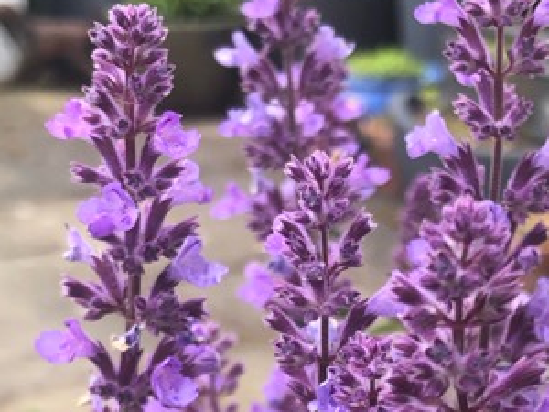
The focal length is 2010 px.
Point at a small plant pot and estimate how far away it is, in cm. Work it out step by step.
Position in the image: (200, 68)
Edge pixels: (198, 24), (204, 116)
Size in the image = √((204 - 198)² + (116 - 24)²) = 92 px
Actual size ≈ 20.7 cm
Distance = focal length × actual size / size in the image = 2010 × 20.7 / 92 = 452.2 cm
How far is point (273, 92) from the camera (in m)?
2.230
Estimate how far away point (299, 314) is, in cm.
208.2
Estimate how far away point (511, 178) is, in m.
2.128
